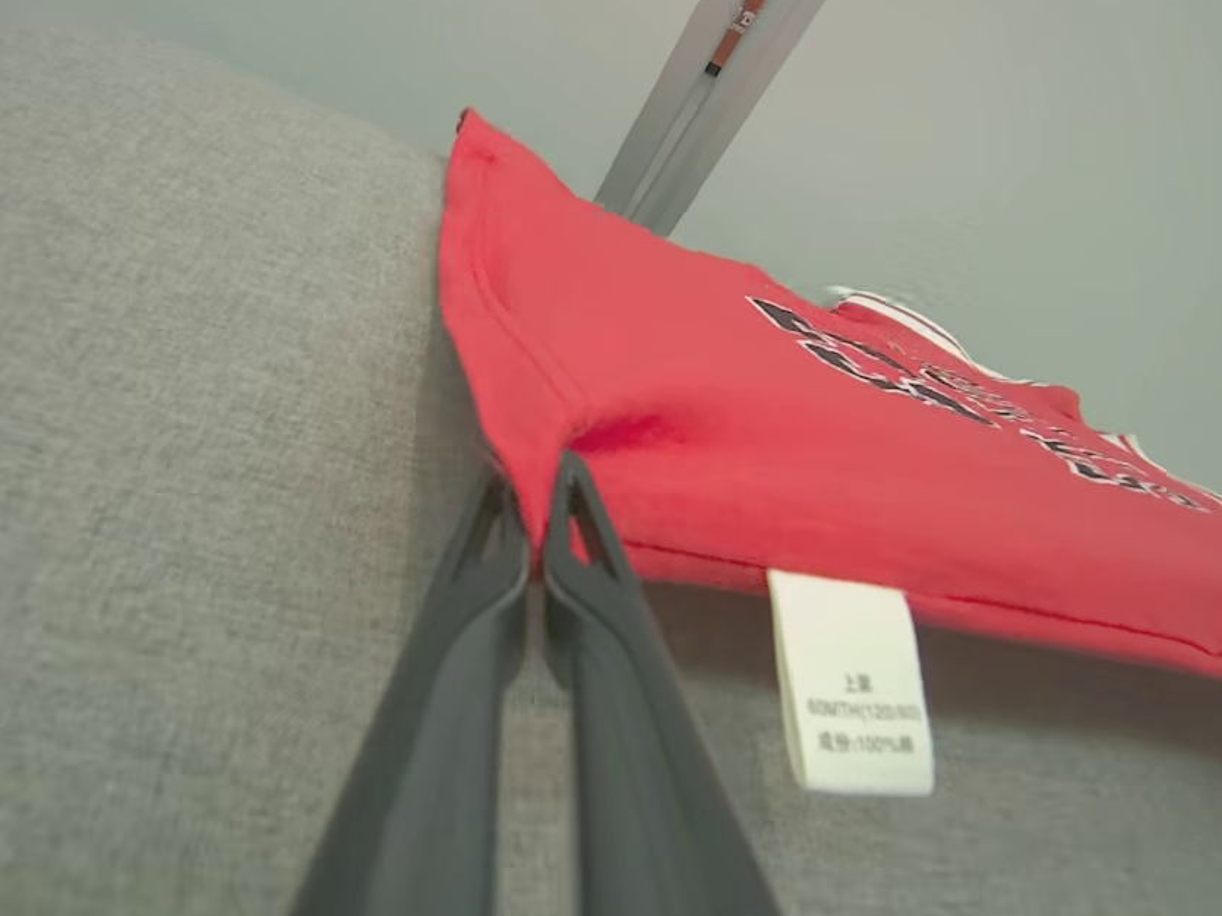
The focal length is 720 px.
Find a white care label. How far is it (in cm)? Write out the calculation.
Pixel: (858, 733)
Opposite edges: (840, 582), (865, 793)
Size in pixels = sqrt((865 - 840)**2 + (793 - 582)**2) = 212 px
Actual size ~ 3.1 cm
Distance = focal length * actual size / size in pixels = 720 * 3.1 / 212 = 10.5 cm
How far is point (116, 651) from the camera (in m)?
0.113
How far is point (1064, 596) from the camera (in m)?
0.144
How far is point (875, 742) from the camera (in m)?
0.102
